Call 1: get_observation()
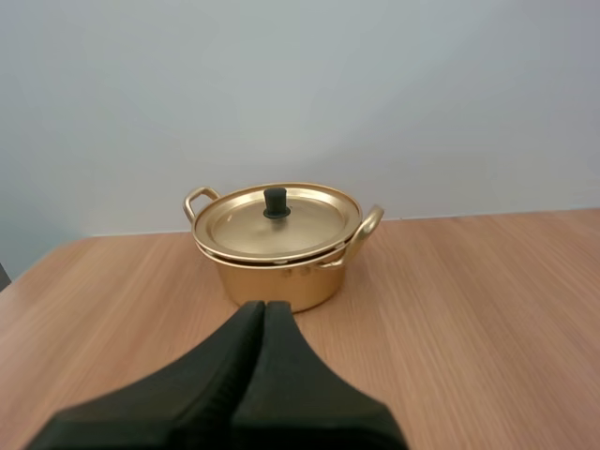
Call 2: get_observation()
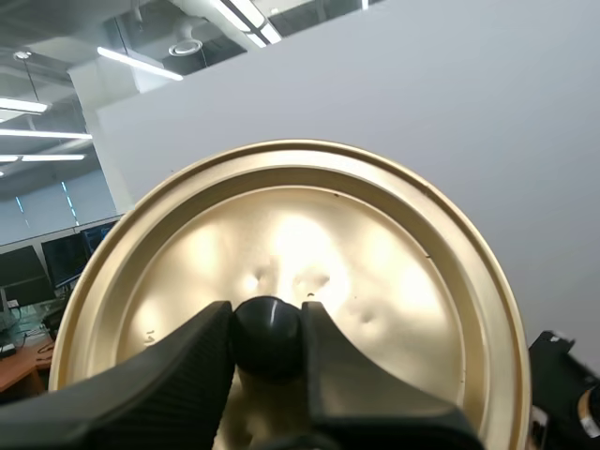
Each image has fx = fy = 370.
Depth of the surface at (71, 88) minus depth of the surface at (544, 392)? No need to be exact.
About 328cm
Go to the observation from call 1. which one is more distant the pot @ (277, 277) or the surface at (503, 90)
The surface at (503, 90)
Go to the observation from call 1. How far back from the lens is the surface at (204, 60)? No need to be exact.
About 40cm
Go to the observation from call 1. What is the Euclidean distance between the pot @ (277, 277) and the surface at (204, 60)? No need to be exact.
About 26cm
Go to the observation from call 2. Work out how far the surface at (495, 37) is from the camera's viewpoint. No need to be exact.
About 53cm
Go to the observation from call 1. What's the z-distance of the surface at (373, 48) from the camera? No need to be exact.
About 40cm
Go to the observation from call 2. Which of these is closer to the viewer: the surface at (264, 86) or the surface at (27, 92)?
The surface at (264, 86)
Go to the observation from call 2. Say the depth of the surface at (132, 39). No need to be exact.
About 338cm
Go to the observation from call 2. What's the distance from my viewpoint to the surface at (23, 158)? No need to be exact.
About 366cm
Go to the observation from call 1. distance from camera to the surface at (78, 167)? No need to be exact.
About 47cm
